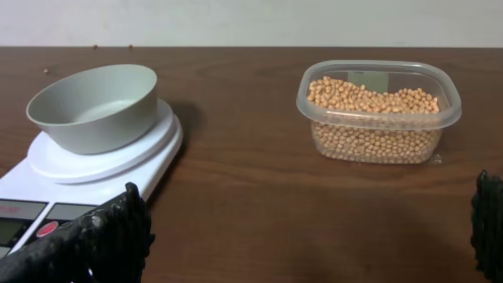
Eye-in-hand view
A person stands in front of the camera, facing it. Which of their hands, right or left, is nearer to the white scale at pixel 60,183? right
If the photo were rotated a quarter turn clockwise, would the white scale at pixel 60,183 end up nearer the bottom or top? top
